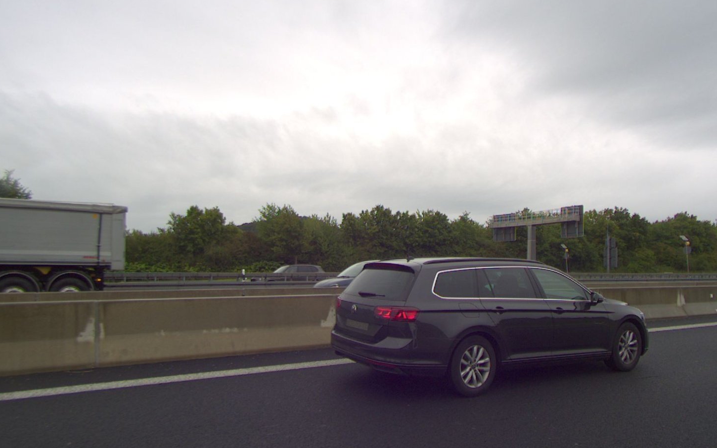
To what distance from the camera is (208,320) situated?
6911 mm

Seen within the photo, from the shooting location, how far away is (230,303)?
7.12 m

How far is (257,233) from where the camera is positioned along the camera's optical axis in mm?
75261

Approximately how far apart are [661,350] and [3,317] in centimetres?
940

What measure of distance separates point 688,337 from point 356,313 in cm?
782

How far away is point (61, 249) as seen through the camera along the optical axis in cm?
1363

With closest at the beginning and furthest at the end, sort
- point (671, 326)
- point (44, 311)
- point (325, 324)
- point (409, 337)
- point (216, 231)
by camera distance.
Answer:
point (325, 324) < point (409, 337) < point (44, 311) < point (671, 326) < point (216, 231)

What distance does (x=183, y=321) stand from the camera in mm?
6753

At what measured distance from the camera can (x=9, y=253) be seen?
1302 cm

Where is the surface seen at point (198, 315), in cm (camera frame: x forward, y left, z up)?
(688, 229, -125)

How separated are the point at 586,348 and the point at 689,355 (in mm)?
2437

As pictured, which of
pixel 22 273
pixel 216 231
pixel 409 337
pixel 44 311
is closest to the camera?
pixel 409 337

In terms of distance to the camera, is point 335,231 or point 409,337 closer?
point 409,337

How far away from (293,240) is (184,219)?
3887 centimetres

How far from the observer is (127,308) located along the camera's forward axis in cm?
644

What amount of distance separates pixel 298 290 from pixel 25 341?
22750mm

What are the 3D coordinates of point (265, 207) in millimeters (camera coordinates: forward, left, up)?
(79236, 15218, 2451)

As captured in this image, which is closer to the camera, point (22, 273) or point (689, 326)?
point (689, 326)

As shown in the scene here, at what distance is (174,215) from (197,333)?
9262mm

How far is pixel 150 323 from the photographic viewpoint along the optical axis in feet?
21.4

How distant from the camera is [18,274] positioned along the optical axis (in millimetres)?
13343

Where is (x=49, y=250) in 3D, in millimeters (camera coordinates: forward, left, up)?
(13438, 8573, -713)

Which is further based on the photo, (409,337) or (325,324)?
(409,337)
